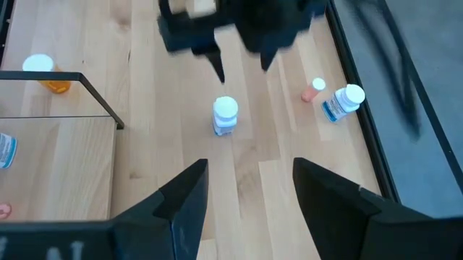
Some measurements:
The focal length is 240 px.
Do you think the white bottle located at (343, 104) is too wide for the gripper fingers if they open to 37 millimetres?
A. Yes B. No
-> A. Yes
Which way, right or left, should the white bottle be shifted to be centred horizontally in the image?
A. right B. left
-> B. left
In the picture, would the cap located at (39, 62) be moved right or left to get to the white bottle?
A. right B. left
-> A. right
Relative to the photo, should the white bottle be pushed down or up so it arrives at the cap located at (39, 62)?
A. up B. down
-> A. up
